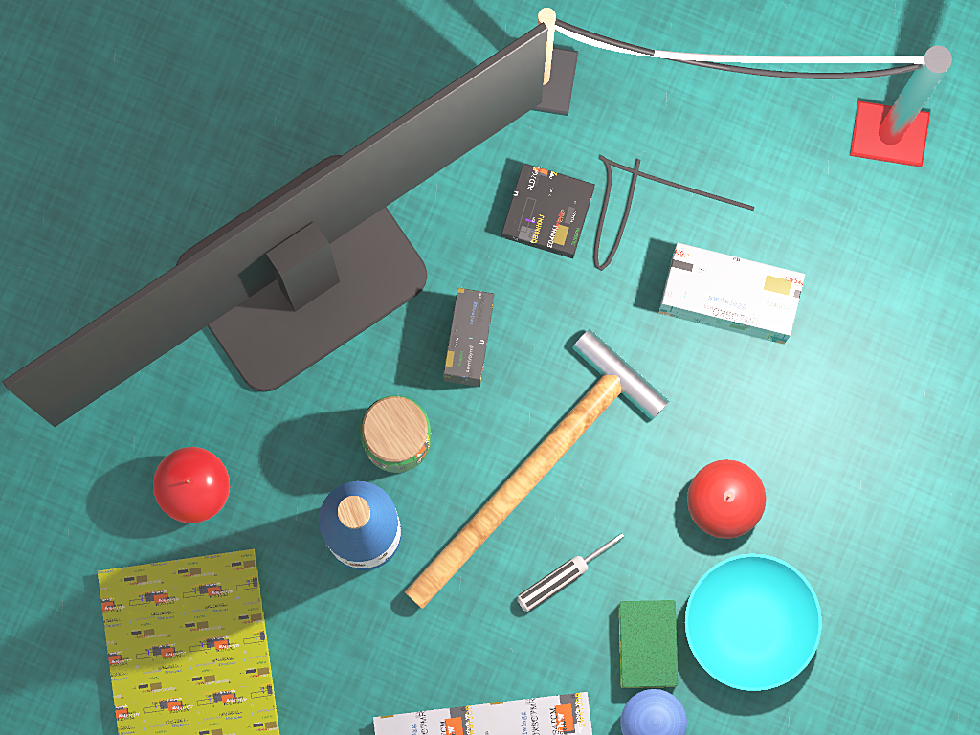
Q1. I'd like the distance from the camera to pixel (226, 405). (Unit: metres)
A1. Roughly 3.64 m.

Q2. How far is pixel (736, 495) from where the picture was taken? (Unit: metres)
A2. Roughly 3.55 m.

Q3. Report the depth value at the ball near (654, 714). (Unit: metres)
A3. Roughly 3.54 m.

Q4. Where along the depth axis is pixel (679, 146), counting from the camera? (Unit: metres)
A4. Roughly 3.67 m.

